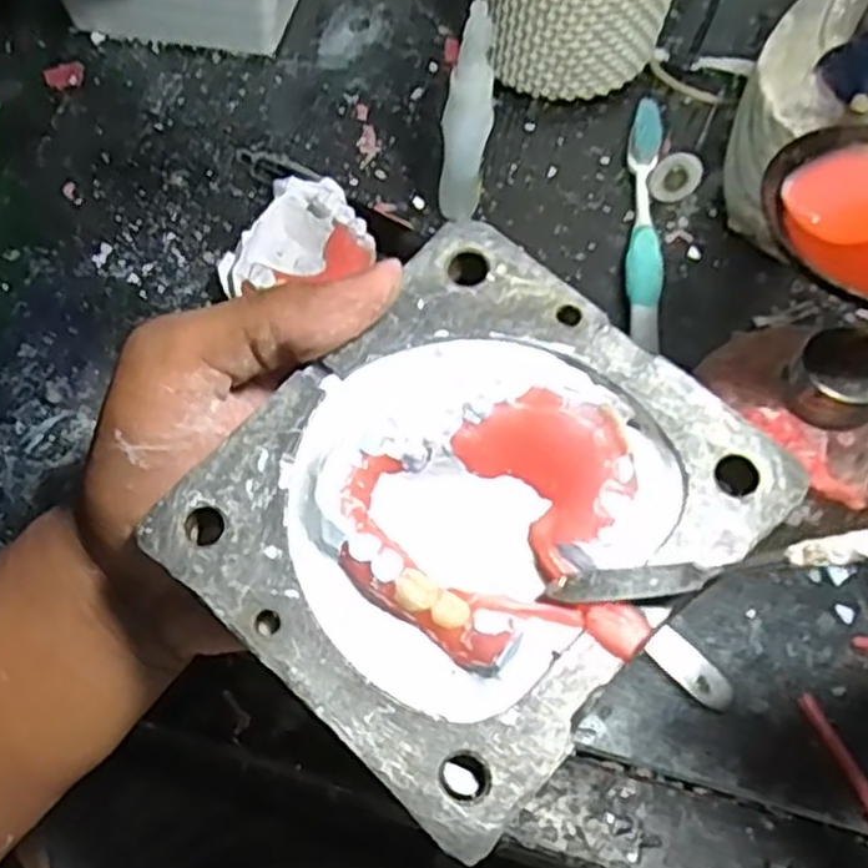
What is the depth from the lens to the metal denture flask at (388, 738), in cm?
21.6
